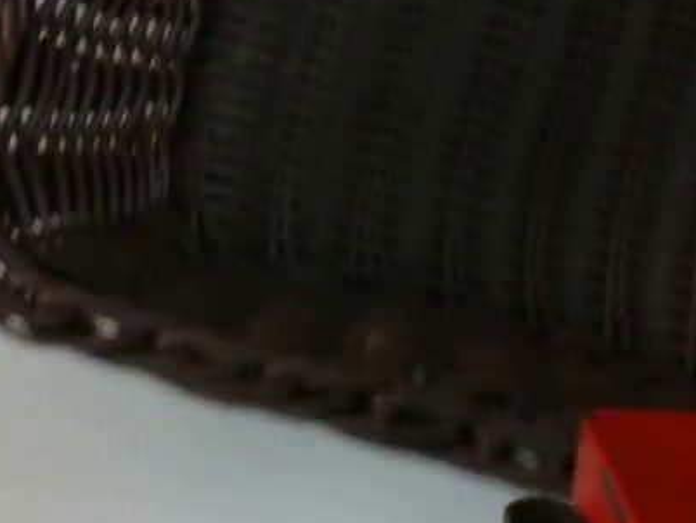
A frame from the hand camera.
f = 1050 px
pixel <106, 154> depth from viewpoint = 10.4 inches
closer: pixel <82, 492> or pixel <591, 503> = pixel <591, 503>
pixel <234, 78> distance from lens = 11.1 inches
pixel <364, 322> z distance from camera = 10.2 inches
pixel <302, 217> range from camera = 10.8 inches
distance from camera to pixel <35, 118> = 9.7 inches
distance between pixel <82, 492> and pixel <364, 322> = 3.5 inches
